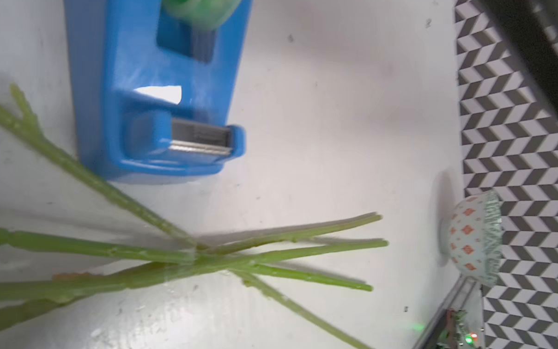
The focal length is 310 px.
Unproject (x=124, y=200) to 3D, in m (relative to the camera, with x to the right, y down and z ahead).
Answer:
(-0.063, 0.010, 0.118)

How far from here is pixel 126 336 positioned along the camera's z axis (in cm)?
12.0

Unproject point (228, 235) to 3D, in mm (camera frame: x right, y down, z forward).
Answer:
(-28, 31, 163)

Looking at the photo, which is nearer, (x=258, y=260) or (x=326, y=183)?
(x=258, y=260)

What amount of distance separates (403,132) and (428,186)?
99mm

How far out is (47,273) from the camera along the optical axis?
9.8cm

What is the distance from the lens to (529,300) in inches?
22.90

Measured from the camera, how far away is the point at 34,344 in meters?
0.094

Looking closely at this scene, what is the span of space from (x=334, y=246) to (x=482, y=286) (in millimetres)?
517

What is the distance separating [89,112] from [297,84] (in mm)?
145

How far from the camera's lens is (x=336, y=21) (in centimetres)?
25.6

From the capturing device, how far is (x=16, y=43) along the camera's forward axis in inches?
3.71

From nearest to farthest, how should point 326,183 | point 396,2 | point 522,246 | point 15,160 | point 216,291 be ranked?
point 15,160
point 216,291
point 326,183
point 396,2
point 522,246

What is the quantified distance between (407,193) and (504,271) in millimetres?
368

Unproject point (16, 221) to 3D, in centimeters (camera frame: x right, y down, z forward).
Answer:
(-8.8, 1.5, 9.2)

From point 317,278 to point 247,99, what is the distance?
126mm

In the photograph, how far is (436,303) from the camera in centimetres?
44.4

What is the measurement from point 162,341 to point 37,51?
12.1cm

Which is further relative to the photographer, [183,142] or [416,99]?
[416,99]

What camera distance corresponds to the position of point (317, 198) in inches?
8.98

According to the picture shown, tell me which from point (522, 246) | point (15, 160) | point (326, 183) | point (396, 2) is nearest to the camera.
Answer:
point (15, 160)

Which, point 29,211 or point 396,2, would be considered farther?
point 396,2

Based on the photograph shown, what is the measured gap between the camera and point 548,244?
0.557 m
